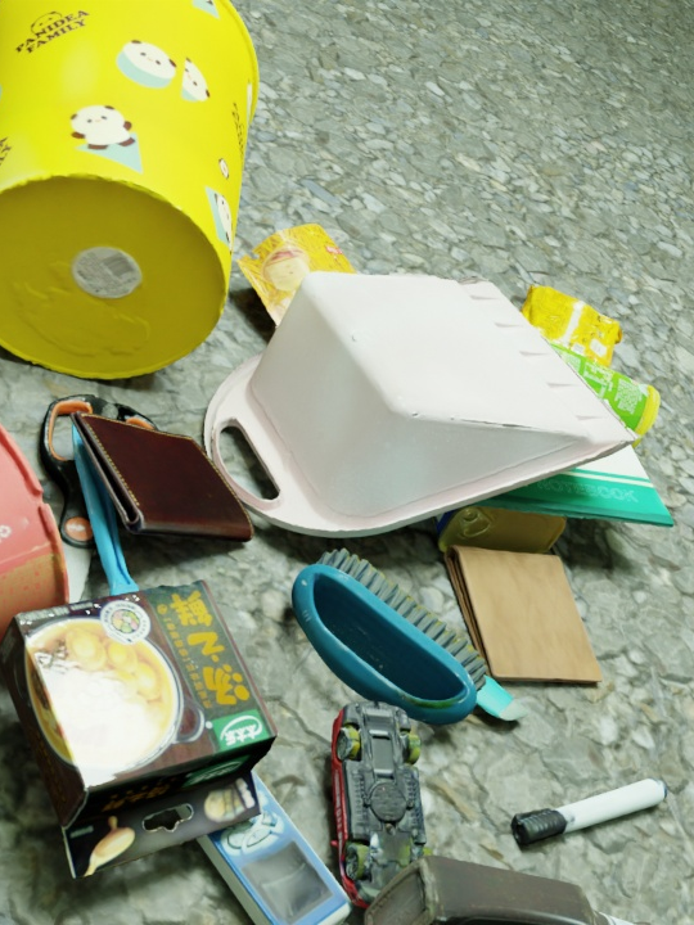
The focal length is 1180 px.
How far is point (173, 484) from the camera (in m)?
0.77
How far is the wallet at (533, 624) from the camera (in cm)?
87.4
